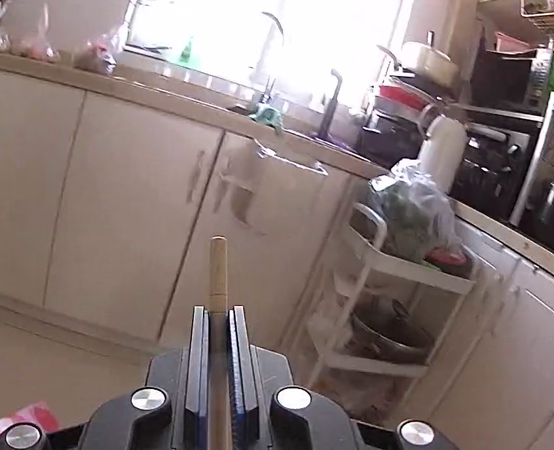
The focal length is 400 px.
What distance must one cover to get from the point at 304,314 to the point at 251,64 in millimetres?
988

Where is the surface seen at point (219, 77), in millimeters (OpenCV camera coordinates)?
(-211, -574, 1485)

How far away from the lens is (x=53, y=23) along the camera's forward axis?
1.227m

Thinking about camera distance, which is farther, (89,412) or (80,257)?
(80,257)

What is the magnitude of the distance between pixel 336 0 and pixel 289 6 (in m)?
0.211

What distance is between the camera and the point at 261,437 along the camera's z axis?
7.6cm

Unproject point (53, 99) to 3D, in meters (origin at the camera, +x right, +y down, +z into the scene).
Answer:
(-0.564, -0.325, 0.882)

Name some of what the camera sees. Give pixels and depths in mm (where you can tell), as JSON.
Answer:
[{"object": "wooden chopstick", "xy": [217, 276]}, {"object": "white trolley rack", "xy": [384, 308], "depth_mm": 1127}]

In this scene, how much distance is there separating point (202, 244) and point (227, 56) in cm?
83.6

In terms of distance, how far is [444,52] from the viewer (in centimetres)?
153.8

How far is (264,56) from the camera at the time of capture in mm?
1505

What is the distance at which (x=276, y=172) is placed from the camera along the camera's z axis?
0.915m

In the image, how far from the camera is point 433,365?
1077 mm

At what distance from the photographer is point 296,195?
94.9 centimetres

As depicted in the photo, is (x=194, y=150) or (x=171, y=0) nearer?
(x=194, y=150)

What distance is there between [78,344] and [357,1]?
1705 mm

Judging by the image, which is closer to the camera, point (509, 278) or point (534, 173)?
point (509, 278)

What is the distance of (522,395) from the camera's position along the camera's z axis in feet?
2.462
